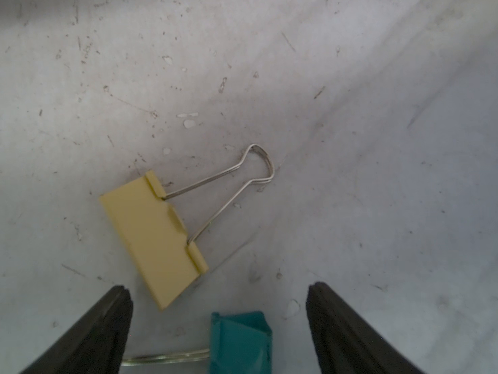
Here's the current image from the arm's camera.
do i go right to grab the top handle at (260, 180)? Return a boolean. True
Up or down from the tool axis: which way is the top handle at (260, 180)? Up
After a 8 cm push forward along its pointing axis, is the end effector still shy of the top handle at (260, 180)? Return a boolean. False
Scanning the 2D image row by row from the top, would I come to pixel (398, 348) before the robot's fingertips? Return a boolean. False
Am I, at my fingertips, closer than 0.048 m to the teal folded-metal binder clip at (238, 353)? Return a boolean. True
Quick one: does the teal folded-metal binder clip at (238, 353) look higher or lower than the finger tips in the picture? Lower
